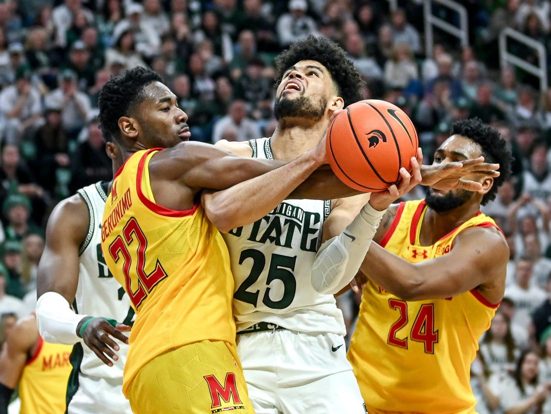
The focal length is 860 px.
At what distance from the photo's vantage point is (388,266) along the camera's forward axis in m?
4.31

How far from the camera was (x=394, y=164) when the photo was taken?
139 inches

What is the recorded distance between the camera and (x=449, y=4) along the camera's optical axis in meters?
15.9

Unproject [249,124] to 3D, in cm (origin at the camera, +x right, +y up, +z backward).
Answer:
(-35, 111, -1162)

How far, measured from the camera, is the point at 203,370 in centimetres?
359

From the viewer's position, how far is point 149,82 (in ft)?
14.8

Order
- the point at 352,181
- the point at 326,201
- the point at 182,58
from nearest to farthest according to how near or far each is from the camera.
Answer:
1. the point at 352,181
2. the point at 326,201
3. the point at 182,58

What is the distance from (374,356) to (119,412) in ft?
4.84

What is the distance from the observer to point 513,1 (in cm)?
1528

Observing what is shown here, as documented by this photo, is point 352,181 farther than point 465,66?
No

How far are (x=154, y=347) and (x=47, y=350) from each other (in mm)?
2635

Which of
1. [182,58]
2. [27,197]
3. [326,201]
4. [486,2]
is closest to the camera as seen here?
[326,201]

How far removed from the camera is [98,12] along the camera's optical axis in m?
13.8

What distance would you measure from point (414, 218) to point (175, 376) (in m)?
2.02

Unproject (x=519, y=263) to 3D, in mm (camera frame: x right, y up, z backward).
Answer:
(2811, -654, -9902)

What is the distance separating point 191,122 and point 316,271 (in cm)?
802

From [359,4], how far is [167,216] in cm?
1255

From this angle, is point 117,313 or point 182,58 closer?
point 117,313

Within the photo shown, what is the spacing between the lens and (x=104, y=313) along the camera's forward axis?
16.4 feet

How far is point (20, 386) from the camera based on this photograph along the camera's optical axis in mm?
5973

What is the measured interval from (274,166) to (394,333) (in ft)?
4.85

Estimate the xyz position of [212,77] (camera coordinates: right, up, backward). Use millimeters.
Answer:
(-927, 1917, -12802)
